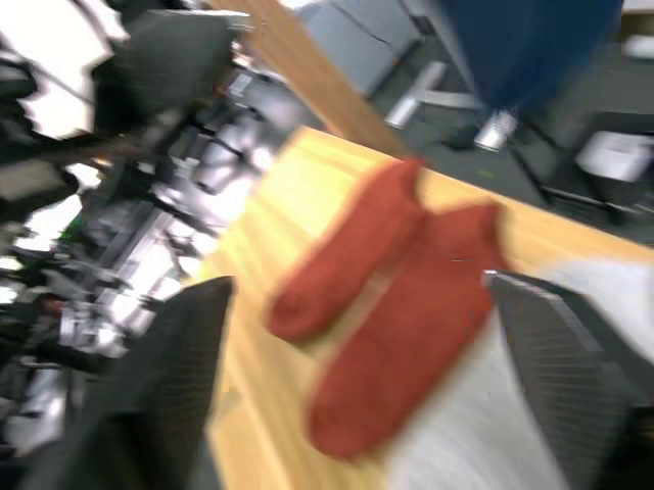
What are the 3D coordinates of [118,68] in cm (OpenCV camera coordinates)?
(-7.6, -6.3, 14.4)

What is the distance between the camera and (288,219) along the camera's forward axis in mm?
432

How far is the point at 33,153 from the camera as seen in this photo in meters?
0.15

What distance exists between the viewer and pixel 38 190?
0.518ft

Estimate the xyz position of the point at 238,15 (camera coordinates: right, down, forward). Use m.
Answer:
(-0.030, -0.077, 0.135)

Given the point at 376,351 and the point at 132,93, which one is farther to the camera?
the point at 376,351

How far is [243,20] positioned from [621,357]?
0.14m

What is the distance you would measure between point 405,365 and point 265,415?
13.5 centimetres

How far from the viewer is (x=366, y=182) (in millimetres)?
368

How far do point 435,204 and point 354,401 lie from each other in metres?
0.16

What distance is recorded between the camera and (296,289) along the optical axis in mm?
356

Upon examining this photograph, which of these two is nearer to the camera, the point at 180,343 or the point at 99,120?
the point at 180,343

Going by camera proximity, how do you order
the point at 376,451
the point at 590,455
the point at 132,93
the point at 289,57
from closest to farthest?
the point at 590,455
the point at 132,93
the point at 376,451
the point at 289,57

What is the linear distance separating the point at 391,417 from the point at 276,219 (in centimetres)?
26.2

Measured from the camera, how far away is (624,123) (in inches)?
36.36

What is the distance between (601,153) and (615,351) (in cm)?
107.1

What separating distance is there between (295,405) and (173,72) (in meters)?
0.25

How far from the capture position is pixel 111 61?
0.14m

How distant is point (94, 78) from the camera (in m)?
0.14

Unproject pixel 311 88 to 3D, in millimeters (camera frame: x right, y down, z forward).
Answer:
(-16, -160, 416)

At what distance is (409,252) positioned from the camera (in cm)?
30.9

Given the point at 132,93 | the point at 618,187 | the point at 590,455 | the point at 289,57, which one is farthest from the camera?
the point at 618,187
